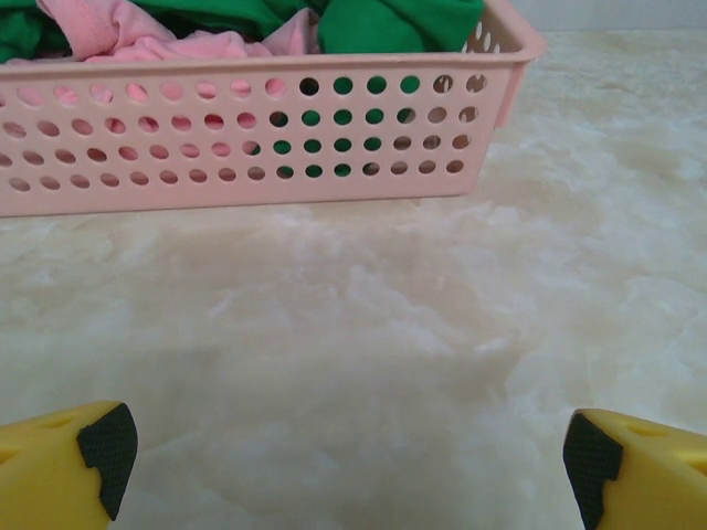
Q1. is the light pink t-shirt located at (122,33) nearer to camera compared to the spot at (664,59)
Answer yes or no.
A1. yes

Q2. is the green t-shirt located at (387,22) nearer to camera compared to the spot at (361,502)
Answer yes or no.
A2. no

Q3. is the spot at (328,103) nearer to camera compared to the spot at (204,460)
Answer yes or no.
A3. no

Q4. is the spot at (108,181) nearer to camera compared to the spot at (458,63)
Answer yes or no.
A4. no

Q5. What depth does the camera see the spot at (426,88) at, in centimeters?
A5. Roughly 19.0 centimetres from the viewpoint.

